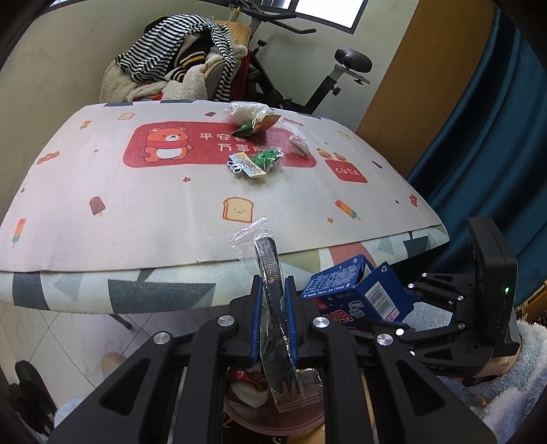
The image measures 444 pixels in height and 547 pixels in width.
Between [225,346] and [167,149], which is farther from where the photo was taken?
[167,149]

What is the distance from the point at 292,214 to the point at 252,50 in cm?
119.8

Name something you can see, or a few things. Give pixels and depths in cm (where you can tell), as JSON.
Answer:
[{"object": "white bag", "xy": [252, 114], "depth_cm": 39.9}, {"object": "green packet", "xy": [268, 161], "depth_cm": 33.9}, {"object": "exercise bike", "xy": [328, 79], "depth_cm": 87.6}, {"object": "clear plastic wrapper", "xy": [268, 253]}, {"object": "box", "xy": [355, 290], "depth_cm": 15.6}, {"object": "small clear wrapper", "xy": [299, 145]}]

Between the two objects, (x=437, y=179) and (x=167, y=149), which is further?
(x=437, y=179)

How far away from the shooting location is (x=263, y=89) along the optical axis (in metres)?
1.042

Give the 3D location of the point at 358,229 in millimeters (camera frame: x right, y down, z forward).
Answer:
(141, 4, 324)

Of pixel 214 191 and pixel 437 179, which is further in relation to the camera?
pixel 437 179

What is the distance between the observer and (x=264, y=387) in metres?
0.405

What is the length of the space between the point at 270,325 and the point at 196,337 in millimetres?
56

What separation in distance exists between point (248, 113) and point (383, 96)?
571mm

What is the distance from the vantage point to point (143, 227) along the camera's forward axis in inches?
8.55

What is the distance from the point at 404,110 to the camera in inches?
23.16

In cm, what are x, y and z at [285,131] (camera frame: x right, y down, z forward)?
(3.4, -24.2, 49.5)

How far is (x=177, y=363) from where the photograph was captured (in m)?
0.061

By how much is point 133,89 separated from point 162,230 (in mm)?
810

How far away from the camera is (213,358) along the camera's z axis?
56 millimetres

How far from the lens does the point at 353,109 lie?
1129mm

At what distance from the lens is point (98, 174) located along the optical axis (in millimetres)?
243
